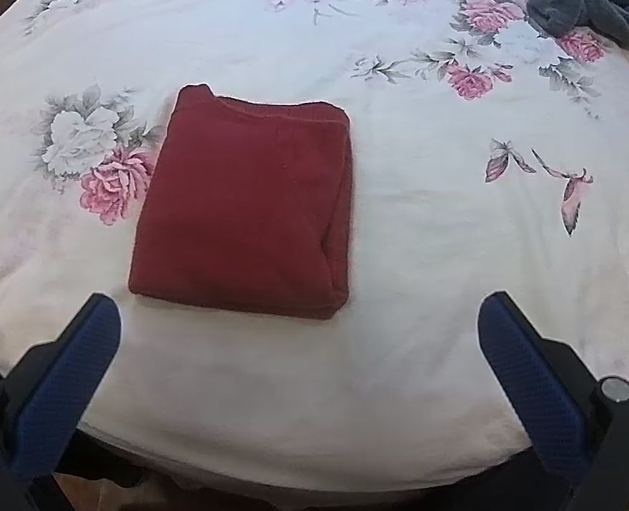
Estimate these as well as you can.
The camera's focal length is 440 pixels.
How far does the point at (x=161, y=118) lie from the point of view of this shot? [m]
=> 0.581 m
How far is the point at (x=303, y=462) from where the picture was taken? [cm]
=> 41.0 cm
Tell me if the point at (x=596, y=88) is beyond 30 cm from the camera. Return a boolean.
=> True
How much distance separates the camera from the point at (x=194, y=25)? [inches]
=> 28.3 in
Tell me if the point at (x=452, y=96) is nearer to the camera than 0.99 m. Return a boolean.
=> True
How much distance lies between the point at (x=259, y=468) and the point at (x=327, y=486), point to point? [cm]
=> 7.2 cm
